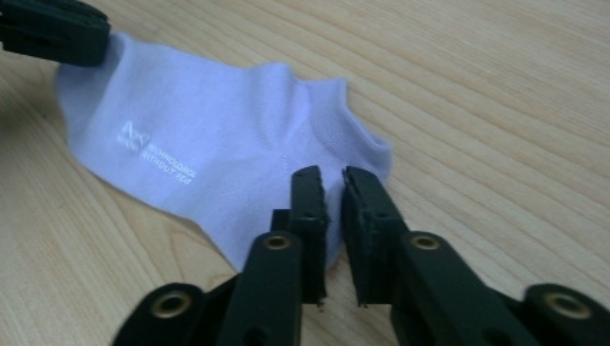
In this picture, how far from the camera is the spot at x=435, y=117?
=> ~133 millimetres
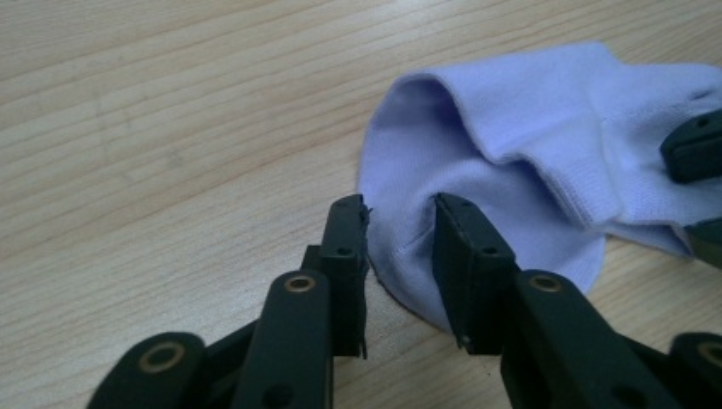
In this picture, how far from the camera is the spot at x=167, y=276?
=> ~110 millimetres
